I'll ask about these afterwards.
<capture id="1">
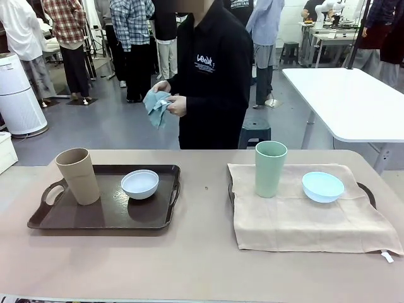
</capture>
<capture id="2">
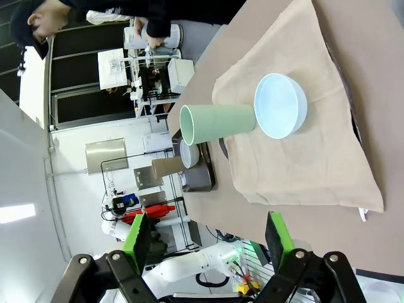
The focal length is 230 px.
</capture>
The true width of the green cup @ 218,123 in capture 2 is 72 mm.
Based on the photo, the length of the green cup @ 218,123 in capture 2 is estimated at 170 mm.
